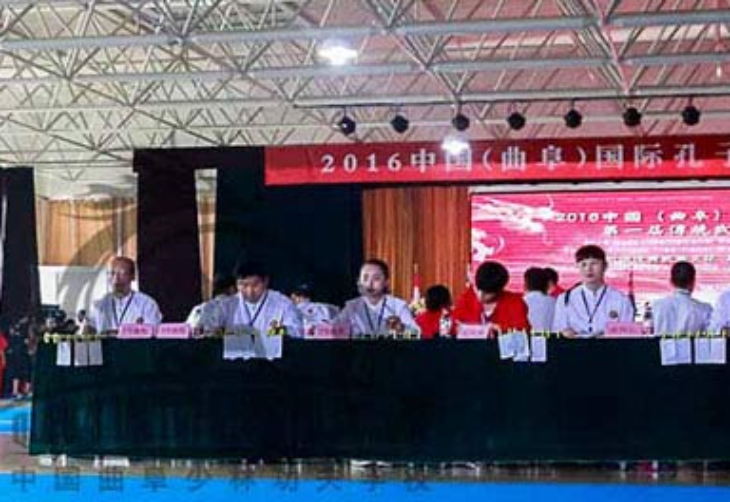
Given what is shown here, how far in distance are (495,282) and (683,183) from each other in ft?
29.6

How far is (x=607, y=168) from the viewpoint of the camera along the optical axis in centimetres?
1525

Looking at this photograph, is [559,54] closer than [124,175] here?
Yes

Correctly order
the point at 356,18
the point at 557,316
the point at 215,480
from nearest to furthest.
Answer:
the point at 215,480, the point at 557,316, the point at 356,18

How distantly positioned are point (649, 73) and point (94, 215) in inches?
425

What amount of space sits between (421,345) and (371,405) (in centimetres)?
44

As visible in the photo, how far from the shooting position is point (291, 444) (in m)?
8.44

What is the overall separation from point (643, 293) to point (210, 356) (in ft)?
33.4

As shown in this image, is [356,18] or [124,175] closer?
[356,18]

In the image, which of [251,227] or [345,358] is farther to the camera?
[251,227]

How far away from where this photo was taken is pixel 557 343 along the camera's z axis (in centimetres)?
820

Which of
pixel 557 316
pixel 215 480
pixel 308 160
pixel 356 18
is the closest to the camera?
pixel 215 480

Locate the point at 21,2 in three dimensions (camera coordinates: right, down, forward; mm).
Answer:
(-3298, -2392, 14310)

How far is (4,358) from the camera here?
22.0m

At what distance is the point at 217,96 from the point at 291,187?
15.0 feet

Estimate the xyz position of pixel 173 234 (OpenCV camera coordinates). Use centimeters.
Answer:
(-256, -22, 2000)

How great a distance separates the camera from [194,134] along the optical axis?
24347 millimetres

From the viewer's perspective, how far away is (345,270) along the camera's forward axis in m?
18.3

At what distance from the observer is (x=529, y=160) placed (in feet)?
51.0

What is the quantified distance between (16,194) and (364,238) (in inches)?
245

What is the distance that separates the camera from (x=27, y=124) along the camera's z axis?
23.9m

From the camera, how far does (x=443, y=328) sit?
959 centimetres

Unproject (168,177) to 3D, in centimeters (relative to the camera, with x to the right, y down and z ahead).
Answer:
(-254, -95, 1934)
